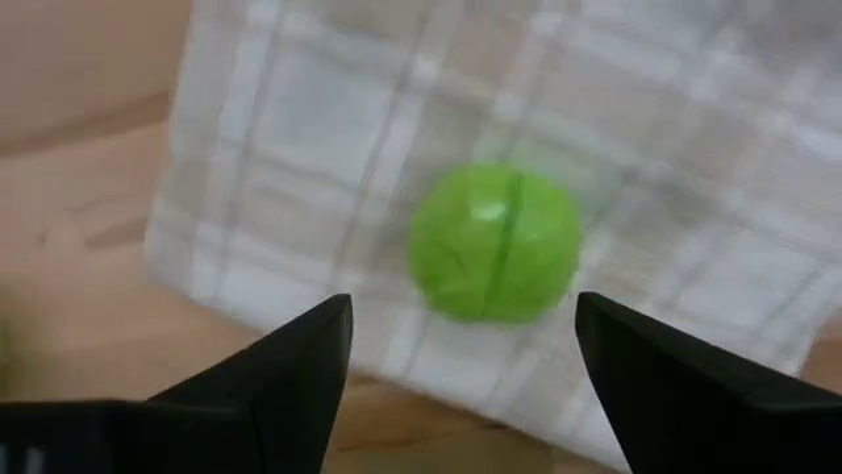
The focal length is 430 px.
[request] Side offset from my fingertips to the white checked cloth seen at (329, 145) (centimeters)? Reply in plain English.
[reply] The side-to-side move that centers the gripper on the white checked cloth seen at (329, 145) is 4.3 centimeters to the left.
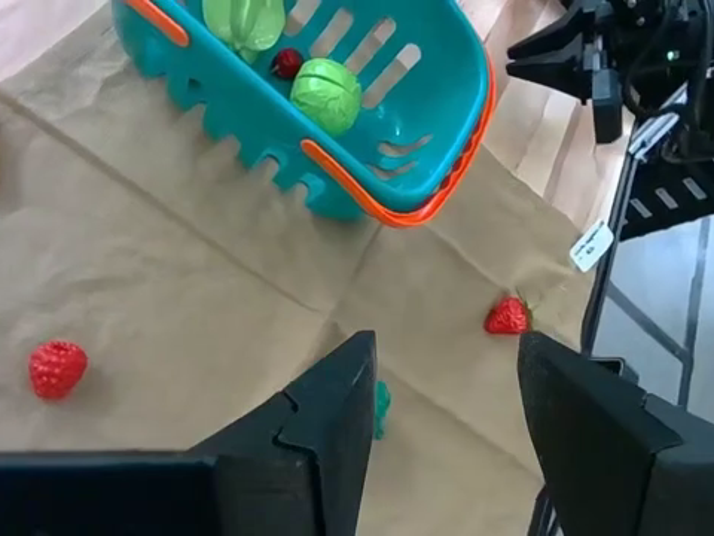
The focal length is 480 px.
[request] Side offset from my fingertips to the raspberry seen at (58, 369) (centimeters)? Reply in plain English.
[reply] The side-to-side move that centers the gripper on the raspberry seen at (58, 369) is 17.9 centimeters to the left.
